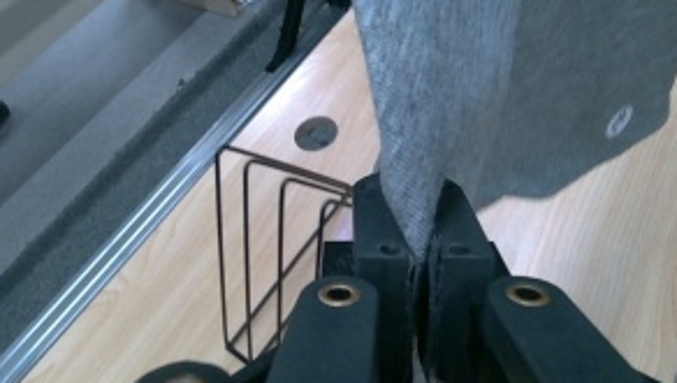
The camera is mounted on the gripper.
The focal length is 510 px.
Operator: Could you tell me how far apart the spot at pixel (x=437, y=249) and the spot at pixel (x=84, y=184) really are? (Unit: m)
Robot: 1.531 m
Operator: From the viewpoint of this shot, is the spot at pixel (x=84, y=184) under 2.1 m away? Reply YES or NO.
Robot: YES
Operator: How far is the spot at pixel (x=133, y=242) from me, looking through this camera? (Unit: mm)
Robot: It's about 1280 mm away.
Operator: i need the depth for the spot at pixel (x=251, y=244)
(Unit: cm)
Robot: Estimated at 49.6 cm.
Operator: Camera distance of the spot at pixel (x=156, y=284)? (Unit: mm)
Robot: 495 mm from the camera.
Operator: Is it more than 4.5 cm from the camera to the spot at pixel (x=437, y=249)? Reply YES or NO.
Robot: YES
